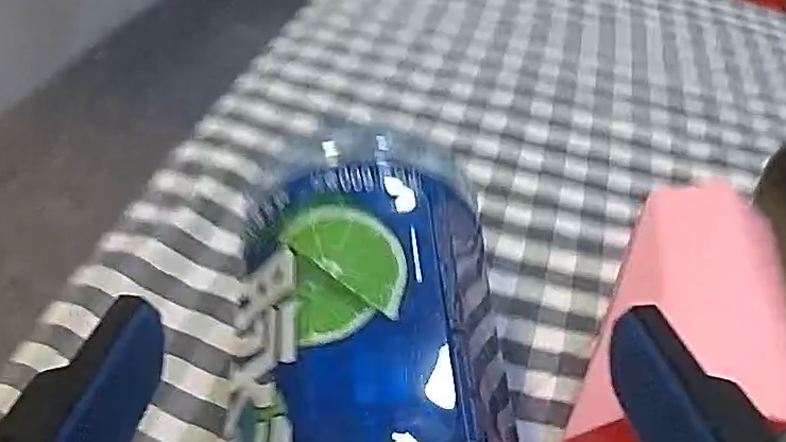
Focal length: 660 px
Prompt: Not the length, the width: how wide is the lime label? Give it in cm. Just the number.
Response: 2.5

